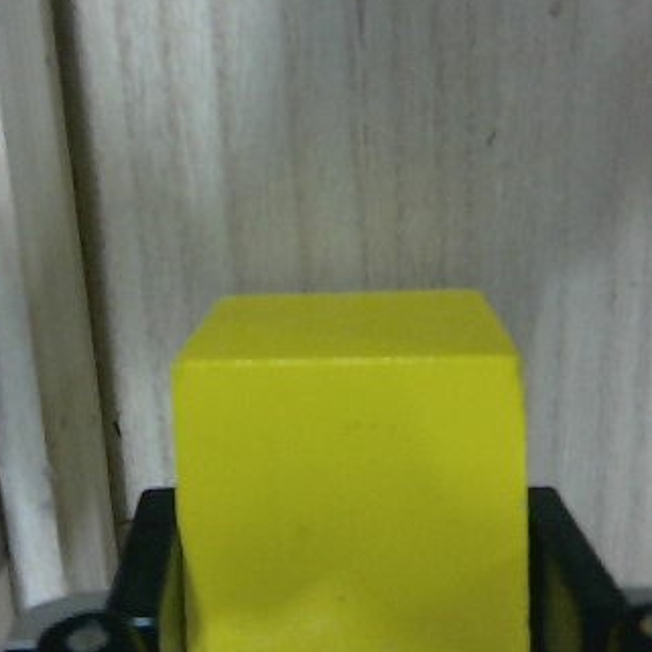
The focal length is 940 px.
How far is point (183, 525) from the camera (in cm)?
13.5
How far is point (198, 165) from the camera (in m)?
0.18
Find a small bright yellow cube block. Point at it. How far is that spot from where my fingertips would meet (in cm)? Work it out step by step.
Where the fingertips would meet: pixel (346, 538), depth ≈ 16.0 cm
Small bright yellow cube block: pixel (352, 425), depth ≈ 13.1 cm
Ahead = object depth - fingertip depth = 13.1 - 16.0 = -2.9 cm
Right of the fingertips ≈ -0.1 cm
Down from the fingertips ≈ -2.6 cm
Total distance = √(ahead² + right² + down²) = √((-2.9)² + (-0.1)² + (-2.6)²) = 3.9 cm
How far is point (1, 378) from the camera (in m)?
0.15
